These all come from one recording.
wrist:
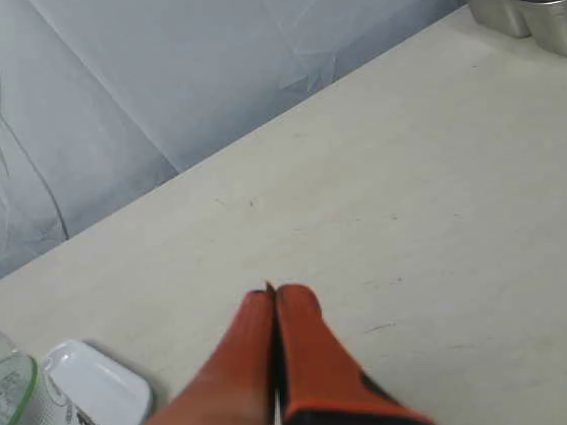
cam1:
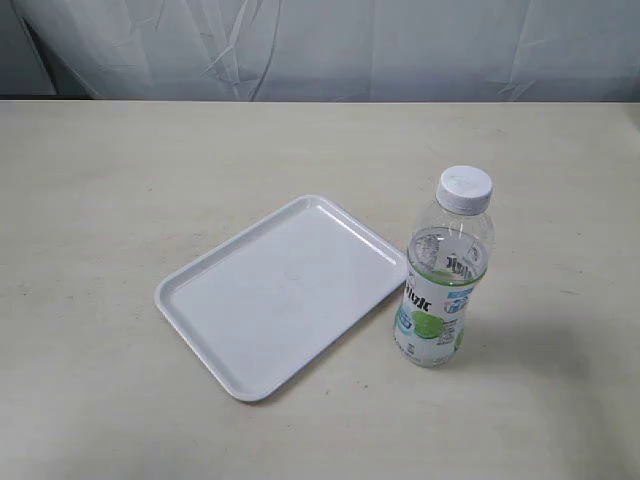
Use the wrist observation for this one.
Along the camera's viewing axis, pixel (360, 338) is 13.5 inches out.
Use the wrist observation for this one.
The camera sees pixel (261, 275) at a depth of 17.7 inches.
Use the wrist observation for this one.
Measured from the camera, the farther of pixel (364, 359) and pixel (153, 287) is pixel (153, 287).
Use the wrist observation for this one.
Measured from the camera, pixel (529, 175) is 14.8 inches away.
